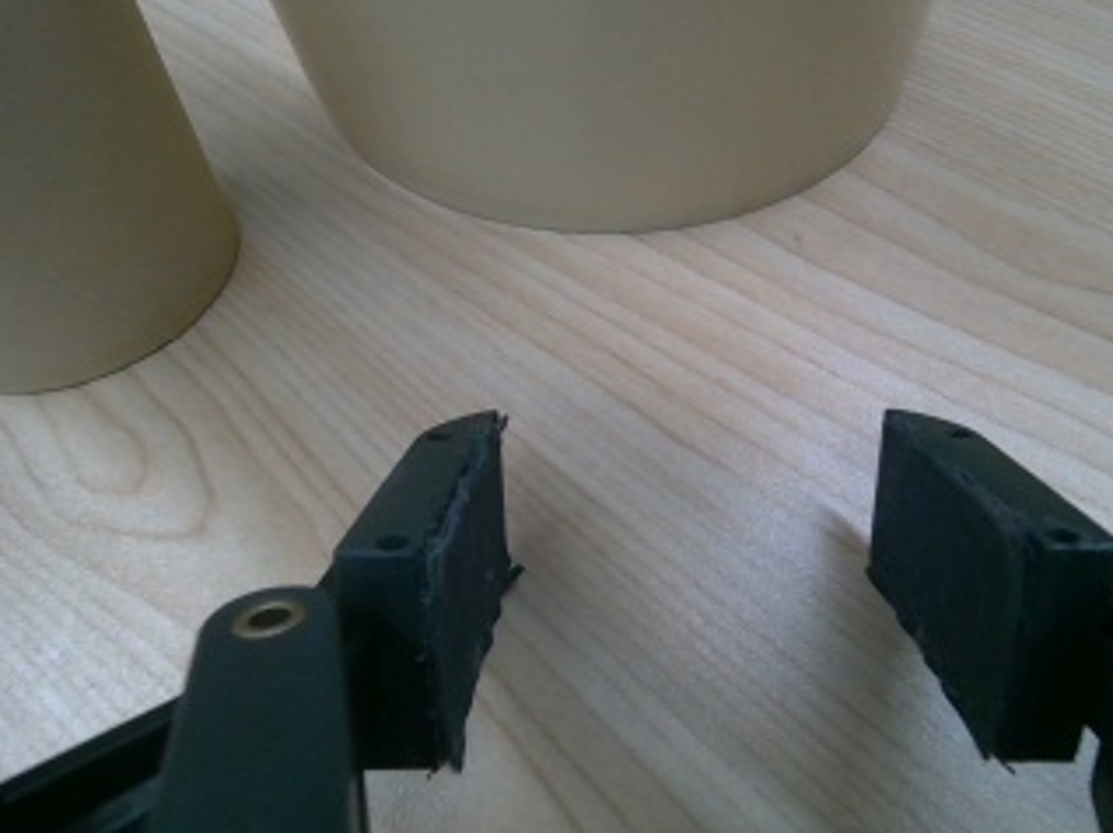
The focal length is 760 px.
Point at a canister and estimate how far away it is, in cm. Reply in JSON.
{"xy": [607, 99], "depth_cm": 11.9}
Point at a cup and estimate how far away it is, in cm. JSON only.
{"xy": [36, 204], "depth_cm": 9.9}
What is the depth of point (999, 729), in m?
0.068
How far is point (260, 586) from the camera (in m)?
0.107
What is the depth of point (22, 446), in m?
0.118
